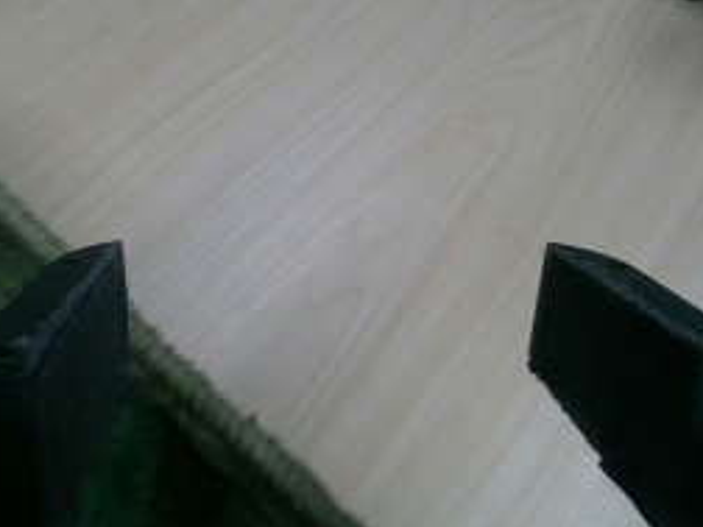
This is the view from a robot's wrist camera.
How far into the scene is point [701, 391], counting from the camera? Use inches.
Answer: 2.9 inches.
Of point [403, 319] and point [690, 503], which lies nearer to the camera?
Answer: Point [690, 503].
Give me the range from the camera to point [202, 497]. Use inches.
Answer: 8.6 inches.
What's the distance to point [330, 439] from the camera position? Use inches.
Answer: 9.5 inches.
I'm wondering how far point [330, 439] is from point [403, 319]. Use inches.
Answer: 2.4 inches.
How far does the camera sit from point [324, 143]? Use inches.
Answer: 12.2 inches.
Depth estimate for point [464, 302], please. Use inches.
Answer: 10.9 inches.
